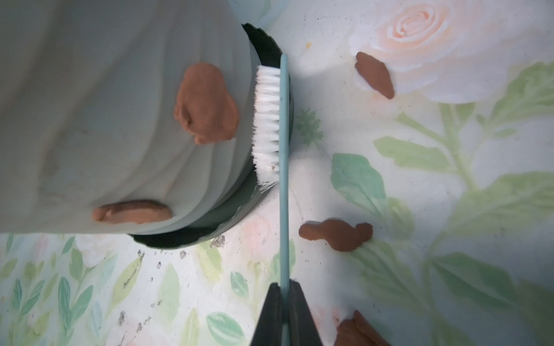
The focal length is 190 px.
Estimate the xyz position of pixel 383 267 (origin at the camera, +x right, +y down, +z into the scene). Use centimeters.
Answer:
(6.7, 5.3, 12.3)

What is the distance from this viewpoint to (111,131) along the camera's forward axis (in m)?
0.078

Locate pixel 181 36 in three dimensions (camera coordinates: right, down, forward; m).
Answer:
(-0.043, -0.059, 0.086)

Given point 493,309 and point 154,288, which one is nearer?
point 493,309

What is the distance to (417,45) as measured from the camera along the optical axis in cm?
15.2

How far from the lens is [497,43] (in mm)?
131

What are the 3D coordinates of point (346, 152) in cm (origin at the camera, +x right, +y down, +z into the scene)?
(5.3, -1.8, 15.1)

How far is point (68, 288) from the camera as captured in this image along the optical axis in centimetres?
24.2

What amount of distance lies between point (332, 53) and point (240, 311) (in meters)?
0.221

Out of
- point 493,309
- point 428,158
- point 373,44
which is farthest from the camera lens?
point 373,44

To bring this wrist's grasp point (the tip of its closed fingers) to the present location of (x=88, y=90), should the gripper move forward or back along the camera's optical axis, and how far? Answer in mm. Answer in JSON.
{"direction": "back", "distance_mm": 26}

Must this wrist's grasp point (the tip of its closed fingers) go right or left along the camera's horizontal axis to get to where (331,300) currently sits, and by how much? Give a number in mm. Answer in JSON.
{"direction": "right", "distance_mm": 35}

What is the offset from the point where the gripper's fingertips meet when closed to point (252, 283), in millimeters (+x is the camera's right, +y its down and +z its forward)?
(-21, 27, 58)

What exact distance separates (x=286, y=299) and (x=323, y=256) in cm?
6.2

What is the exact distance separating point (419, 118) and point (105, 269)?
34.2 centimetres

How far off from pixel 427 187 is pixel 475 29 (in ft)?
0.376

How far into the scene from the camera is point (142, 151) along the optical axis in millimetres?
88

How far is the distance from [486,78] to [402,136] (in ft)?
0.200

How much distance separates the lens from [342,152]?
152 millimetres

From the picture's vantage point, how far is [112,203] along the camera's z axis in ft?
0.311

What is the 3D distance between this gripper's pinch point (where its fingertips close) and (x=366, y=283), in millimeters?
64

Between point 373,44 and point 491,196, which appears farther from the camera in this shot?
point 373,44

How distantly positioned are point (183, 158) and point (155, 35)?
0.052m

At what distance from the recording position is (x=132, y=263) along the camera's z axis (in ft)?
0.690

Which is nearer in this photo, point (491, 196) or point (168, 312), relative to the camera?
point (491, 196)

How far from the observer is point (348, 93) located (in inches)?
6.43

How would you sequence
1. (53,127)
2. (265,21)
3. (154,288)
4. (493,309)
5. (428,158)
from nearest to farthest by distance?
1. (53,127)
2. (493,309)
3. (428,158)
4. (154,288)
5. (265,21)
